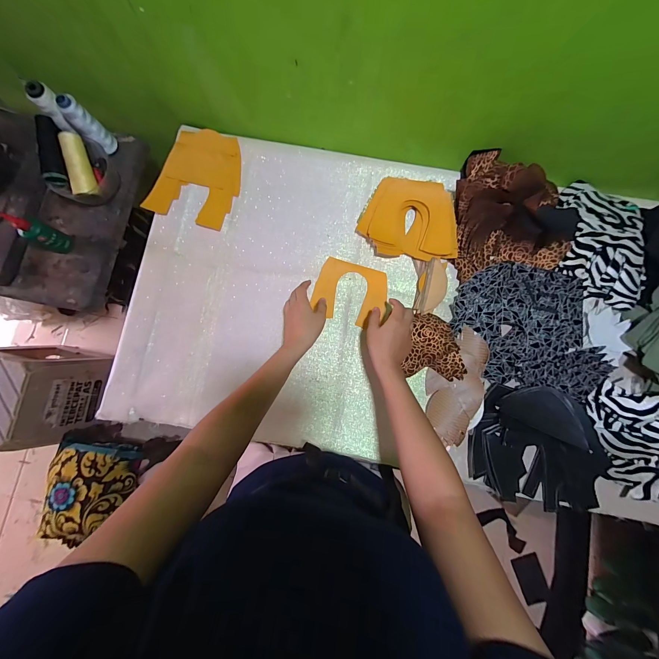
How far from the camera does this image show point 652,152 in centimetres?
53.7

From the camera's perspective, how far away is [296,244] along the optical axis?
60.1 cm

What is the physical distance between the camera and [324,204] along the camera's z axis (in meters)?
0.611

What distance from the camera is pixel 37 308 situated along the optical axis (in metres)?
1.229

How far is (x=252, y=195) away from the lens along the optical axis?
0.622 metres

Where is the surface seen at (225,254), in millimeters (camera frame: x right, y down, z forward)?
(-209, -151, 597)

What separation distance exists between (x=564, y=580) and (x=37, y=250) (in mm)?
1942

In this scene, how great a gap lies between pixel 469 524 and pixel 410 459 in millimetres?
92

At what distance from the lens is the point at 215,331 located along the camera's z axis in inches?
22.78

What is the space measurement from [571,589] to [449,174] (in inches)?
60.52

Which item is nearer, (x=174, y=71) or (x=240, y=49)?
(x=240, y=49)

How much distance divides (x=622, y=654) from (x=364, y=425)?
118.5 centimetres

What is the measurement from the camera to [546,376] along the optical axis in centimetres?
53.2

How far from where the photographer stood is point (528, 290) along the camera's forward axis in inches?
22.01

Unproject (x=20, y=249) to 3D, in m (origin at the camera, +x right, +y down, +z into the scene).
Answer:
(-0.621, -0.161, 0.595)

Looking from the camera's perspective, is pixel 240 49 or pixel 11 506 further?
pixel 11 506

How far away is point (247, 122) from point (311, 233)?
0.263m

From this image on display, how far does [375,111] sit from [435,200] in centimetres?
19.3

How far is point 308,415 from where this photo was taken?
1.812ft

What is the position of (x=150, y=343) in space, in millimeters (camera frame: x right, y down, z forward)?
(-343, 26, 569)

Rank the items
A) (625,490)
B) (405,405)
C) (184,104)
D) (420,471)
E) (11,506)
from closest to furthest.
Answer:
(420,471) → (405,405) → (625,490) → (184,104) → (11,506)

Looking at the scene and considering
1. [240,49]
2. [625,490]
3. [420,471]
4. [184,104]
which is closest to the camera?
[420,471]

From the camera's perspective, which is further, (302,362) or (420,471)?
(302,362)
